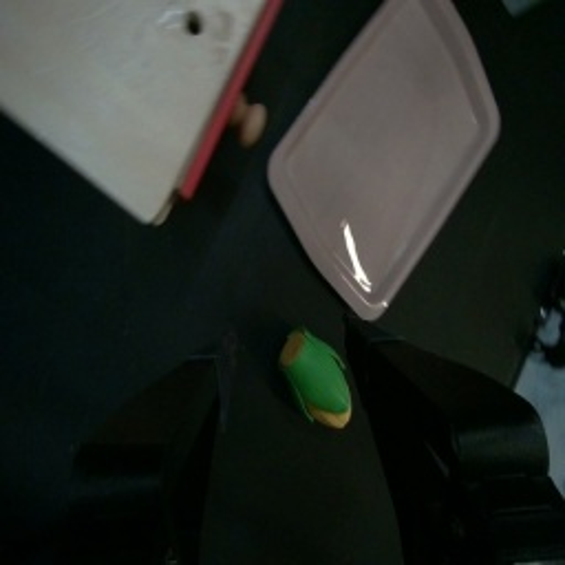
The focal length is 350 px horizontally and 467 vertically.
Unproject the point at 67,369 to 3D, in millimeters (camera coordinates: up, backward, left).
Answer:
(-46, -248, 156)

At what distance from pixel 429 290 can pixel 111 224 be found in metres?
0.280

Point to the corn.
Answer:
(314, 380)

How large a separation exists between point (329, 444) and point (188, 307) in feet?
0.515

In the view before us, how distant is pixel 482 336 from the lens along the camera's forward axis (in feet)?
1.173

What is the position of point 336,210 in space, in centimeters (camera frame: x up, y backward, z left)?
(4.7, -29.1, -4.4)

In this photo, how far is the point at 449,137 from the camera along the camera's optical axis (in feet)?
1.051

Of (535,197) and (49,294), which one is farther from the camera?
(535,197)

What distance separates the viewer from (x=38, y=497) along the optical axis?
249 millimetres

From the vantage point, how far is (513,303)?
0.365 meters

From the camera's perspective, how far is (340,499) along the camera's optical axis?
12.72 inches

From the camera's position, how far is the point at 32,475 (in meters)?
0.247

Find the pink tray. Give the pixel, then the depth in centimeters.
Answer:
(400, 155), 30.5 centimeters

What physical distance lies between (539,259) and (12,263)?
0.481 meters

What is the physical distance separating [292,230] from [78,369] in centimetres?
18.0

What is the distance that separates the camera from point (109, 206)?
246 mm

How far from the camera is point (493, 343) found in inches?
14.26

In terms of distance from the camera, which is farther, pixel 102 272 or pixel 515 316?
pixel 515 316
